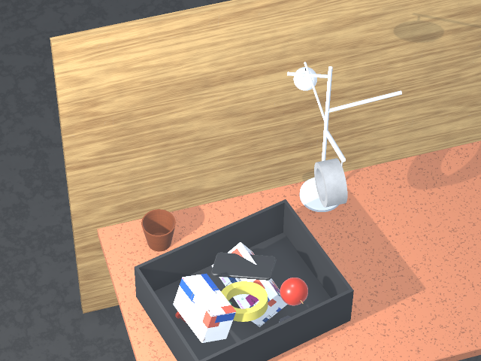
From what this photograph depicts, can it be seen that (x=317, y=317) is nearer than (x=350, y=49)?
Yes

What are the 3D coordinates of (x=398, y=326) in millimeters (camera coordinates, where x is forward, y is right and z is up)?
(3765, 364, -334)

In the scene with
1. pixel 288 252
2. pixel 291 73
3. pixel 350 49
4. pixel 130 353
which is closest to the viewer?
pixel 291 73

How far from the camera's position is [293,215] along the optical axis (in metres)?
3.817

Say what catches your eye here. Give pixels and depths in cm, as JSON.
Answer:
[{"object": "cup", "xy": [158, 229], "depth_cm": 391.5}, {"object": "box", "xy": [204, 307], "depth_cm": 358.7}]

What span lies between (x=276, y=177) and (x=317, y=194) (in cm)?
59.0

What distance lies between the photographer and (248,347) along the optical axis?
11.857ft

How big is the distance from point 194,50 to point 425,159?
637 millimetres

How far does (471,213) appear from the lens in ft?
13.030

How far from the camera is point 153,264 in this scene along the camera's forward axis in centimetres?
373.6

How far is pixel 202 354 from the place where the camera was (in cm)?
370.8

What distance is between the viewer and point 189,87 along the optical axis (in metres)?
4.175

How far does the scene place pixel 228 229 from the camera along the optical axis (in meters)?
3.792

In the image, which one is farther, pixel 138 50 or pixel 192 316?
pixel 138 50

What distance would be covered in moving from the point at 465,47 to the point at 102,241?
1.155m

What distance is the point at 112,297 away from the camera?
4779 millimetres

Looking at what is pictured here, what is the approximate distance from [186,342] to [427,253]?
66.5 cm

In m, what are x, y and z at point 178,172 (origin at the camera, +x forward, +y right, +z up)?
(4.426, -0.168, 0.021)
